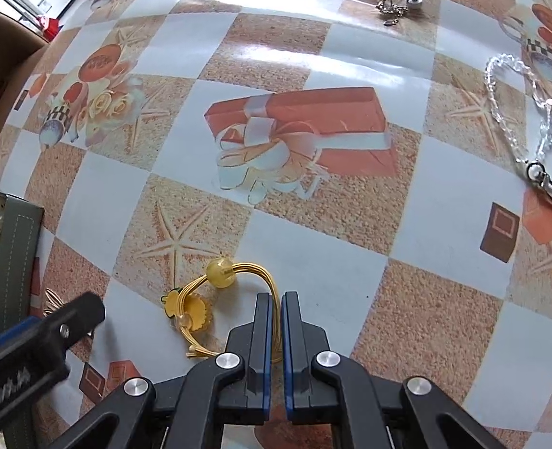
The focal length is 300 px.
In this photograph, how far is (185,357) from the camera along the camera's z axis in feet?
0.433

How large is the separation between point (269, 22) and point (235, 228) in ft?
0.445

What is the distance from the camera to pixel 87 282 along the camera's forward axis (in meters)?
0.151

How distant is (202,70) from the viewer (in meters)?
0.162

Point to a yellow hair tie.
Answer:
(219, 273)

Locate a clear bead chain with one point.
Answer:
(518, 126)

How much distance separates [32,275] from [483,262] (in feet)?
0.933

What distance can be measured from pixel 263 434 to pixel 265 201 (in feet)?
0.374

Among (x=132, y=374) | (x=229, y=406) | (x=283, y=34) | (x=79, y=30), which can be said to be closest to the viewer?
(x=229, y=406)

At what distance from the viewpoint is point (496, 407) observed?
0.097 meters

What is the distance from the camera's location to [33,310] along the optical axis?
6.25 inches

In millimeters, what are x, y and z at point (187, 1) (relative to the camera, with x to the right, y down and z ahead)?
(-71, -181, 182)

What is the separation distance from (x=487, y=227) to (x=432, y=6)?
6.01 inches

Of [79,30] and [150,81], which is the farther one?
[79,30]

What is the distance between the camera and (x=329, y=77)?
0.145 meters

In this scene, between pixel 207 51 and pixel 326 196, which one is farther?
pixel 207 51

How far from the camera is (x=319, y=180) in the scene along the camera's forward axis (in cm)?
13.6

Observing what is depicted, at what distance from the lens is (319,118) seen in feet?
0.464

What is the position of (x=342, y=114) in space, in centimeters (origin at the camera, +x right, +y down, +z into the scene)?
(3.4, -5.6, 14.0)
